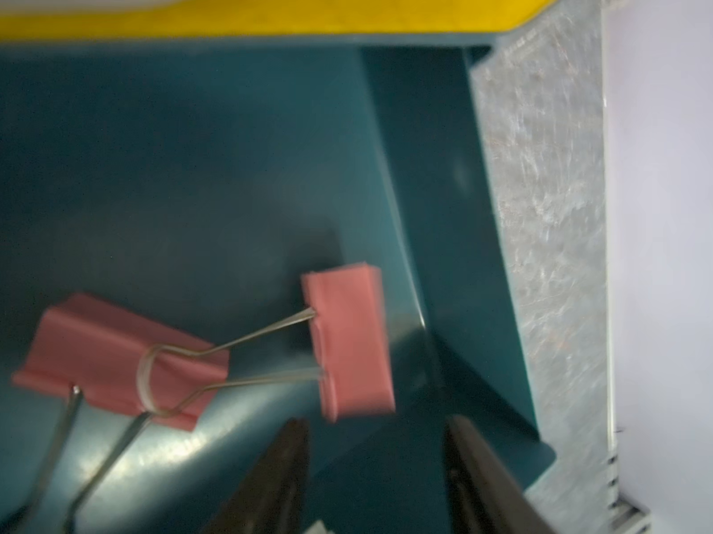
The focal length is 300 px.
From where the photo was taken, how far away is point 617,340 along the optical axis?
425 millimetres

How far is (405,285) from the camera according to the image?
0.514 ft

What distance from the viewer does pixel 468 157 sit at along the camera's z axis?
0.340ft

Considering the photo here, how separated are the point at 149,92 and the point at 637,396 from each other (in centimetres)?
60.8

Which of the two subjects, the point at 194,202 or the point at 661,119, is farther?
the point at 661,119

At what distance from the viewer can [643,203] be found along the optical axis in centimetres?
39.4

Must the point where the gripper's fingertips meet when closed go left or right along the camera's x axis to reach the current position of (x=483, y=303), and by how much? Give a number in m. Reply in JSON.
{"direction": "right", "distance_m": 0.048}

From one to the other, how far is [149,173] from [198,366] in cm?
6.6

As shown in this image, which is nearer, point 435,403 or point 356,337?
point 356,337

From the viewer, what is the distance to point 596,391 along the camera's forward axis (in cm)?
35.7

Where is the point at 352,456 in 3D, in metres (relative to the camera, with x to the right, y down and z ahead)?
(-0.001, 0.084, 0.144)

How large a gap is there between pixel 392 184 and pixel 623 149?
0.466 meters

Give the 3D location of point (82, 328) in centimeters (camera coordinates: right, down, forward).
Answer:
(-7.9, 1.7, 9.1)

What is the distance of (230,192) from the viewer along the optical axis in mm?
120

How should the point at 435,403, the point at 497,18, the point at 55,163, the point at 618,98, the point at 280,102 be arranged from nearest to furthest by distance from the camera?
the point at 497,18
the point at 55,163
the point at 280,102
the point at 435,403
the point at 618,98

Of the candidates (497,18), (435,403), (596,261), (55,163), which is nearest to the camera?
(497,18)

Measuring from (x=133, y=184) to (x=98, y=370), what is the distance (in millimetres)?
58

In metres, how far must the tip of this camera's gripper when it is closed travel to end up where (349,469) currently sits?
0.056

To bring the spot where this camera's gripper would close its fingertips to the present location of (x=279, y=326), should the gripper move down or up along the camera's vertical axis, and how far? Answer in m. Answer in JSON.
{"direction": "up", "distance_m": 0.026}

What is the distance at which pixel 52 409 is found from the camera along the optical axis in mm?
104

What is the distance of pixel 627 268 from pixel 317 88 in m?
0.501

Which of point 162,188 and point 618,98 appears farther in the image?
point 618,98

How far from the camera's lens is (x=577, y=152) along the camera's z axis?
1.134ft

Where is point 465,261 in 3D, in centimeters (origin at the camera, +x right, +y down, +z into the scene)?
(4.5, -0.2, 12.2)

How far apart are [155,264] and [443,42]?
0.374 ft

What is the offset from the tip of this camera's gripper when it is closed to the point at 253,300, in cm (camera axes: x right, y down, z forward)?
(-4.7, -3.7, 3.0)

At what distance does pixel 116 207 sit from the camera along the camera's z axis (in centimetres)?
10.6
